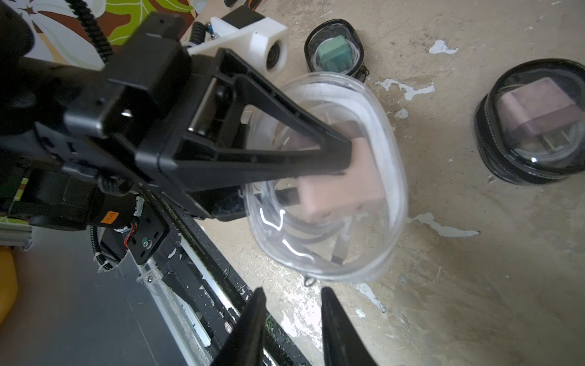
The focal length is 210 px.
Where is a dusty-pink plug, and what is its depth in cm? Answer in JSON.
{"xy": [345, 193], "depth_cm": 10.0}
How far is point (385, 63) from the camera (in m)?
0.287
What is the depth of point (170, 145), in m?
0.078
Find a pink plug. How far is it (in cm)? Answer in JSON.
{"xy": [534, 126], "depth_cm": 17.9}
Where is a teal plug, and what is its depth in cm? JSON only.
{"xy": [334, 52], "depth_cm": 28.3}
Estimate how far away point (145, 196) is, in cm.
38.3
